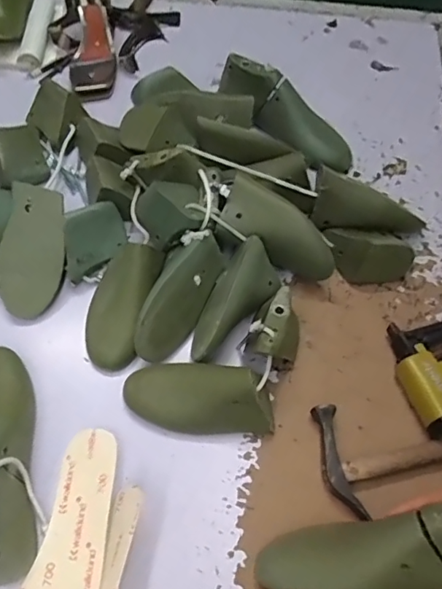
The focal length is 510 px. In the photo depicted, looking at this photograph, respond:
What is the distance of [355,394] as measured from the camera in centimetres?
62.6

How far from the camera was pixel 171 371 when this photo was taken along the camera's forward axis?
0.590 metres

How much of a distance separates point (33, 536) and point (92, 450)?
10.6 centimetres

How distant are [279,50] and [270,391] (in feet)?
2.368

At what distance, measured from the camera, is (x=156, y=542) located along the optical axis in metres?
0.513

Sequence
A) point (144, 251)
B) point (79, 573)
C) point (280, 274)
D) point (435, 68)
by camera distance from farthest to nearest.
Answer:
point (435, 68), point (280, 274), point (144, 251), point (79, 573)

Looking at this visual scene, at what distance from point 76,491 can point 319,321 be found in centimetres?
36.6

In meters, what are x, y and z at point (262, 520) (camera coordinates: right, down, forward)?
(0.045, 0.246, 0.536)

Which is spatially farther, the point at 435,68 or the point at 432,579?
the point at 435,68

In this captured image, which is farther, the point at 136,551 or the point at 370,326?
the point at 370,326

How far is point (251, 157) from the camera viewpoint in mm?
741

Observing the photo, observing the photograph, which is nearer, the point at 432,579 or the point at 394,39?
the point at 432,579

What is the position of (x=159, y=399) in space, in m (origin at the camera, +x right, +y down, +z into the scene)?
(-0.071, 0.120, 0.574)

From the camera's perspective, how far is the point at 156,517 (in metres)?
0.527

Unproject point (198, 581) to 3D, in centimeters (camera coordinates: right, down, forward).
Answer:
(-2.4, 29.6, 50.0)

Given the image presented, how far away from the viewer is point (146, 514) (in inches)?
20.81

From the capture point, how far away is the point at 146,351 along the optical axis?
0.600 m

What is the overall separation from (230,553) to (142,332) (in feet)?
0.854

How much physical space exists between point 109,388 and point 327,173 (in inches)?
15.77

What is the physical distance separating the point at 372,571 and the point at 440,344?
0.304m

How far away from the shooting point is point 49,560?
49.0cm

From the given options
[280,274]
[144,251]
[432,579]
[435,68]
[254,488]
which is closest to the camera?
[432,579]

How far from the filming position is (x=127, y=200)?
28.01 inches
